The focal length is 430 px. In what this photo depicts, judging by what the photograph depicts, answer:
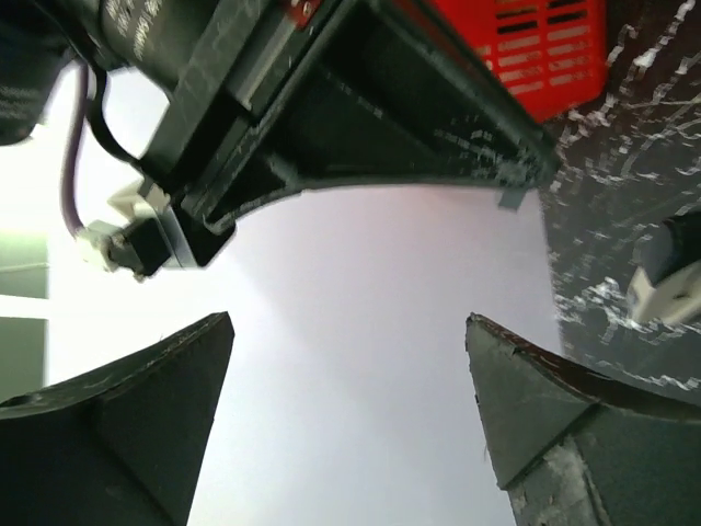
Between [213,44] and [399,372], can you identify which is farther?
[399,372]

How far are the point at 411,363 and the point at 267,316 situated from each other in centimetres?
25.2

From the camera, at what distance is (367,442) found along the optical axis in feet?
2.258

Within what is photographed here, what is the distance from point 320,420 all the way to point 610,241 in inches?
19.49

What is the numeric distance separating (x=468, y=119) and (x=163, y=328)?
73.1 cm

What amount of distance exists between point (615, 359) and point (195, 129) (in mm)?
529

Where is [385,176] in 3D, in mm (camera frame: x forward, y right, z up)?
(141, 11, 30)

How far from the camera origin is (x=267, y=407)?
2.324 feet

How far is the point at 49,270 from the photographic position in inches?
30.97

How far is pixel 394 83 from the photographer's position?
0.125 metres

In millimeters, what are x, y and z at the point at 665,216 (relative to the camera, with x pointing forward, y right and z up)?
(365, 271, 44)

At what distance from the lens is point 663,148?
1.174 feet

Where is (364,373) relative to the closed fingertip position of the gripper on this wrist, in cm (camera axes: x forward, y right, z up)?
(55.1, 2.2, -15.5)

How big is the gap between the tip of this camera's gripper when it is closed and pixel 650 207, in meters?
0.369

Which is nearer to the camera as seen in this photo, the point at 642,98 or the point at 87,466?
the point at 87,466

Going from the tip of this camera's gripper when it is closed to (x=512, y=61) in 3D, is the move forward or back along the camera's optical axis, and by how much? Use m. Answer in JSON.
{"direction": "forward", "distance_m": 0.278}

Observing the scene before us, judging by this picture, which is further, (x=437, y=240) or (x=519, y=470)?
(x=437, y=240)

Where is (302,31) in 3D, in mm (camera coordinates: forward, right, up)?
(108, -13, 60)

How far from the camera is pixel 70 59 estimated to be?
15.9 centimetres

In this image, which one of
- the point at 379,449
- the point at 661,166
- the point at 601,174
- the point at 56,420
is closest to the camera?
the point at 56,420

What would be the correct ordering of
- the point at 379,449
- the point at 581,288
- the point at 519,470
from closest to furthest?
1. the point at 519,470
2. the point at 581,288
3. the point at 379,449

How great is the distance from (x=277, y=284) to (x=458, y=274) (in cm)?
30.4

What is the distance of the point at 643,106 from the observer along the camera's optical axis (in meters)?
0.378

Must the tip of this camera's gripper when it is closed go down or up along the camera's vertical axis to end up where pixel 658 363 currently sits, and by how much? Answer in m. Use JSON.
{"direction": "down", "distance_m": 0.072}

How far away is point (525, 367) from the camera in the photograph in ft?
0.325

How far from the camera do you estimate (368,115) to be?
132 mm

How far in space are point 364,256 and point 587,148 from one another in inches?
14.23
